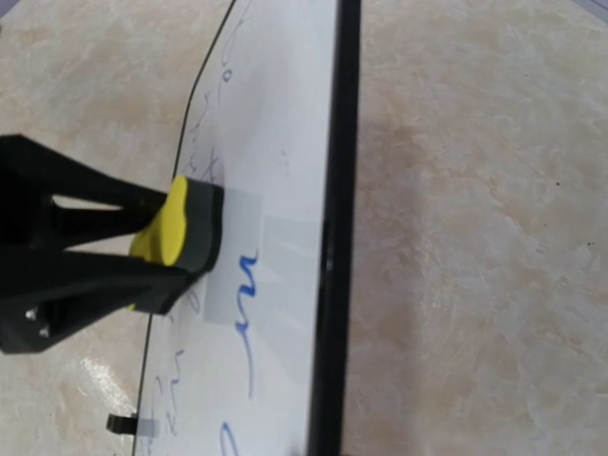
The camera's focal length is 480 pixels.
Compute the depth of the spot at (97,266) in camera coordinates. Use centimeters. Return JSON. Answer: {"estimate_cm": 17.5}
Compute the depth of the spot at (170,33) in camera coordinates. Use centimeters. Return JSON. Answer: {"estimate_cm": 48.9}
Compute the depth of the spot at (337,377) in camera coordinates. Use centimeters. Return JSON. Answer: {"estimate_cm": 9.0}
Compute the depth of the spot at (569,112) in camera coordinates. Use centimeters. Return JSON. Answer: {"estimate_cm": 36.5}
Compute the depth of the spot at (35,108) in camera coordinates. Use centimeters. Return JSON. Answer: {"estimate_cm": 49.8}
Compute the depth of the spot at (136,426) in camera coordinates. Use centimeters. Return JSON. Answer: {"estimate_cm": 33.8}
